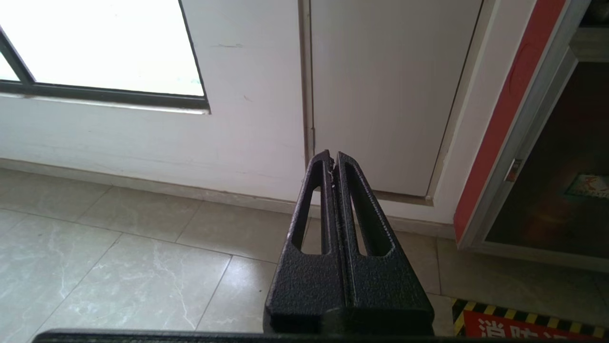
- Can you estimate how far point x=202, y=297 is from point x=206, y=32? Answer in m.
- ~0.994 m.
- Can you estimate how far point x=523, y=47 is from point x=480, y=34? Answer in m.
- ~0.123 m.
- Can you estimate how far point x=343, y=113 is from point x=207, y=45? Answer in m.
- ~0.545 m.
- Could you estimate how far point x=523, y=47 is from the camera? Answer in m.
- ~0.840 m.
